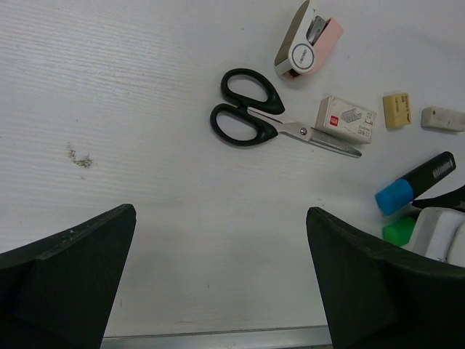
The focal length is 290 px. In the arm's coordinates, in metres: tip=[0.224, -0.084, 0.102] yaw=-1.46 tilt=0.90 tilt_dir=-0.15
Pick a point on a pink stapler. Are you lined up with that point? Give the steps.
Pink stapler: at (312, 36)
Going straight down, the gripper lands at: (188, 196)
Gap right in the picture ≈ 0.101 m
Gap up in the picture ≈ 0.136 m
Picture right, in the arm's axes = (cos(yaw), sin(yaw)) = (cos(-1.46), sin(-1.46)) = (0.111, -0.994)
Picture up, in the arm's axes = (-sin(yaw), cos(yaw)) = (0.994, 0.111)
Move = gap right * picture right + gap up * picture up = 0.101 * (0.111, -0.994) + 0.136 * (0.994, 0.111) = (0.146, -0.085) m
Target = tip + move = (0.224, -0.084) + (0.146, -0.085) = (0.370, -0.169) m
Distance to move = sqrt(0.146^2 + (-0.085)^2) = 0.169 m
Lined up (within 0.02 m)? 0.169 >= 0.02, so no
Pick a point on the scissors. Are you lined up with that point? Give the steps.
Scissors: at (265, 116)
Going straight down, the gripper lands at: (188, 196)
Gap right in the picture ≈ 0.066 m
Gap up in the picture ≈ 0.069 m
Picture right, in the arm's axes = (cos(yaw), sin(yaw)) = (cos(-1.46), sin(-1.46)) = (0.111, -0.994)
Picture up, in the arm's axes = (-sin(yaw), cos(yaw)) = (0.994, 0.111)
Move = gap right * picture right + gap up * picture up = 0.066 * (0.111, -0.994) + 0.069 * (0.994, 0.111) = (0.076, -0.058) m
Target = tip + move = (0.224, -0.084) + (0.076, -0.058) = (0.300, -0.142) m
Distance to move = sqrt(0.076^2 + (-0.058)^2) = 0.096 m
Lined up (within 0.02 m)? 0.096 >= 0.02, so no
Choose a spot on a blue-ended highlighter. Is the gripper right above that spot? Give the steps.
Blue-ended highlighter: at (412, 185)
Going straight down, the gripper lands at: (188, 196)
Gap right in the picture ≈ 0.224 m
Gap up in the picture ≈ 0.009 m
Picture right, in the arm's axes = (cos(yaw), sin(yaw)) = (cos(-1.46), sin(-1.46)) = (0.111, -0.994)
Picture up, in the arm's axes = (-sin(yaw), cos(yaw)) = (0.994, 0.111)
Move = gap right * picture right + gap up * picture up = 0.224 * (0.111, -0.994) + 0.009 * (0.994, 0.111) = (0.034, -0.222) m
Target = tip + move = (0.224, -0.084) + (0.034, -0.222) = (0.258, -0.306) m
Distance to move = sqrt(0.034^2 + (-0.222)^2) = 0.225 m
Lined up (within 0.02 m)? 0.225 >= 0.02, so no
